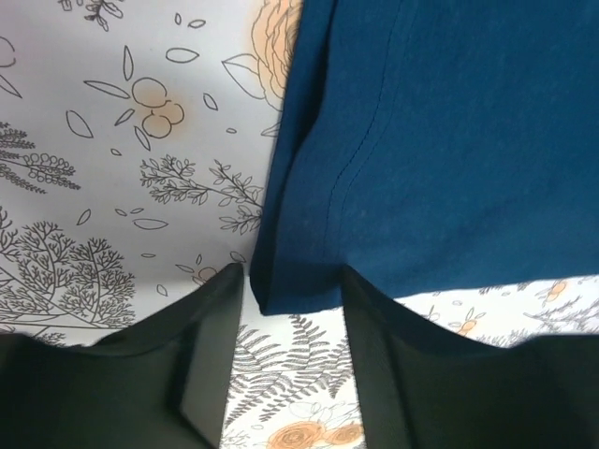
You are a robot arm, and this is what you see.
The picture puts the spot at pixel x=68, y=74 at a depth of 99 millimeters.
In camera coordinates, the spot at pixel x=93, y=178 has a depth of 116 millimeters.
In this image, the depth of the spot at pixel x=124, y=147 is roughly 113 millimeters.
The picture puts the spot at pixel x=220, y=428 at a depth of 110 millimeters.
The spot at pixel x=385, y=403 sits 75 millimeters from the camera.
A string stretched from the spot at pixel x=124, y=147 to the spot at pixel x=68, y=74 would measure 24 millimeters.
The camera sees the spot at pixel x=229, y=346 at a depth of 123 millimeters.
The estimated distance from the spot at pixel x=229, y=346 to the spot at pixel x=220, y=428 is 25 millimeters.
